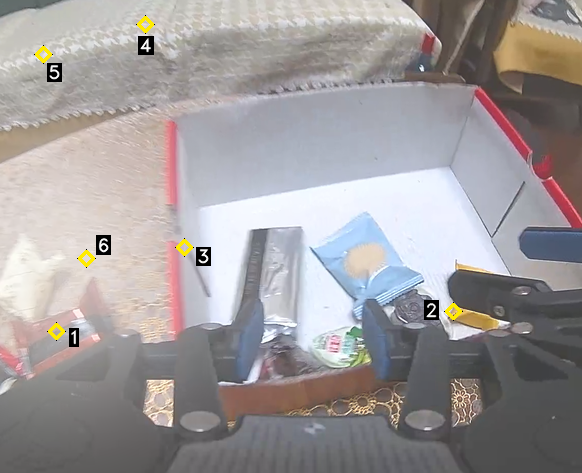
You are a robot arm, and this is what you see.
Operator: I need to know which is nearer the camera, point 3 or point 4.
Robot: Point 3 is nearer.
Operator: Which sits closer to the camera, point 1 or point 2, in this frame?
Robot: It looks like point 1 is nearer.
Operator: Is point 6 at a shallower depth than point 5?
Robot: yes
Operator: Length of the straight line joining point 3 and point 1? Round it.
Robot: About 5 in.
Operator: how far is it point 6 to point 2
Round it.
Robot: It comes to 13 in.
